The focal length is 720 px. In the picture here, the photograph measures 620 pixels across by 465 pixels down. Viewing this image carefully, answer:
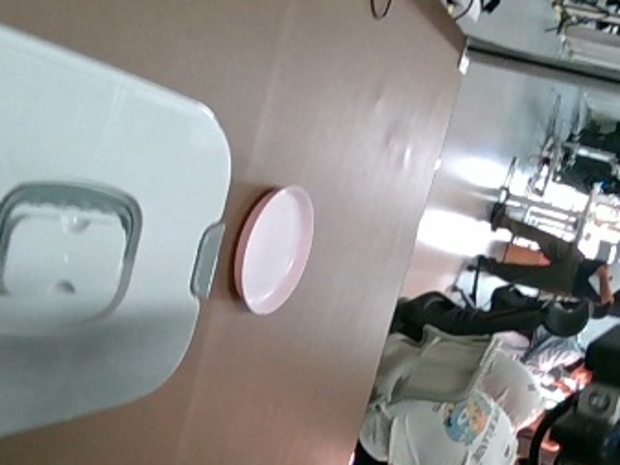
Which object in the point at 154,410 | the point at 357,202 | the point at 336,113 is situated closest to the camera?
the point at 154,410

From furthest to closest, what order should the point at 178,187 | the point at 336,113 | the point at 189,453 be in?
the point at 336,113, the point at 189,453, the point at 178,187

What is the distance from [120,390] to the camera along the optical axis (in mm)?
562

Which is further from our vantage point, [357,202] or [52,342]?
[357,202]

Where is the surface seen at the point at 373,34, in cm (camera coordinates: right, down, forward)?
(10.2, -30.6, 114.3)

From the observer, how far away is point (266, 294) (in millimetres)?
1031

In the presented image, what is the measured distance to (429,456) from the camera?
2196 millimetres

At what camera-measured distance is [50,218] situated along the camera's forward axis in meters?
0.456

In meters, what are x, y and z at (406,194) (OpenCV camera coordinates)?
(0.201, -0.077, 1.479)

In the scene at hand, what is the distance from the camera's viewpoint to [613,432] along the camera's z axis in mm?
276

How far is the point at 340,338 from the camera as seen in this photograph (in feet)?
4.522

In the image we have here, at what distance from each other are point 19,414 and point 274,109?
1.837 ft

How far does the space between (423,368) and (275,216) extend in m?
1.486

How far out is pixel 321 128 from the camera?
1079mm

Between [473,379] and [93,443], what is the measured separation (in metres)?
1.634

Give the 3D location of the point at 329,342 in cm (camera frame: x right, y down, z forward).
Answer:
(3.7, 20.4, 132.3)

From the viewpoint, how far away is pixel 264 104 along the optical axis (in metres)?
0.924

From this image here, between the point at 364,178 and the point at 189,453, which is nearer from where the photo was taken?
the point at 189,453

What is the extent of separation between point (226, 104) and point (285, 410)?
59.4 cm

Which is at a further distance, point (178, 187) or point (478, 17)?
point (478, 17)

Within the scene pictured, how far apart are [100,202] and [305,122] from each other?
57.1 cm

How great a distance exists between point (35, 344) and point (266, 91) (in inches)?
20.64

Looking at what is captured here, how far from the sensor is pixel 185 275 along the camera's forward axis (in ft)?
1.938
